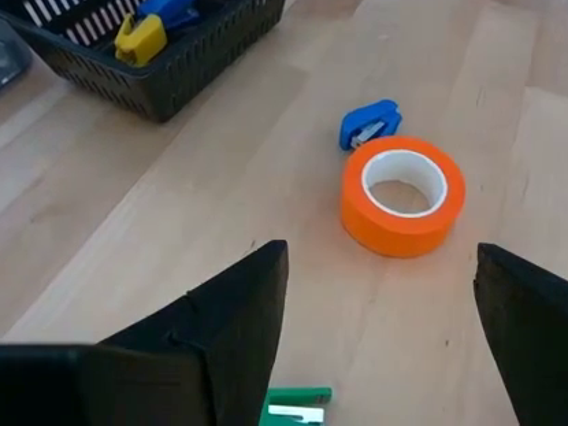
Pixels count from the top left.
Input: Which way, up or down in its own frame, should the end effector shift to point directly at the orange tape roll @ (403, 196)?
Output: down
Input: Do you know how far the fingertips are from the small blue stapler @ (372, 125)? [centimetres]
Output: 15.8
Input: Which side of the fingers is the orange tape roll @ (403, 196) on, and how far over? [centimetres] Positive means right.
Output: 2.5
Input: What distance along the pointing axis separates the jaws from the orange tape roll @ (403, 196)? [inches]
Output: 5.2
